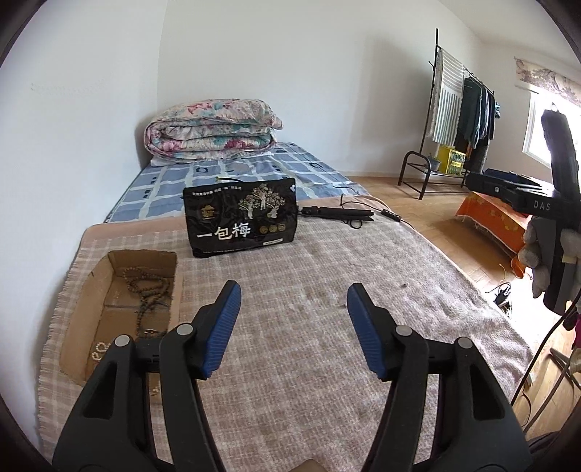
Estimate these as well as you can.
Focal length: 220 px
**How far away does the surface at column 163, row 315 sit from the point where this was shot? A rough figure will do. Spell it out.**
Thirty centimetres.

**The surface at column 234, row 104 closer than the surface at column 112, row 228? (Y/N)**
N.

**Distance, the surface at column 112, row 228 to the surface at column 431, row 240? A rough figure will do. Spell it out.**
One hundred fifty-five centimetres.

